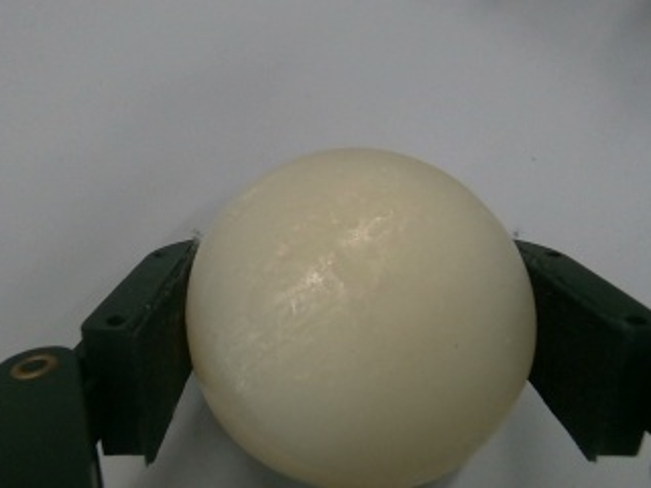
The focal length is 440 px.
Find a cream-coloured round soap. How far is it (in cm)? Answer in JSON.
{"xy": [361, 322], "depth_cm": 6.9}
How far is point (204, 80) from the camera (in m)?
0.143
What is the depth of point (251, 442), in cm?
7.0
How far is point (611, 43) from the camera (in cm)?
15.3
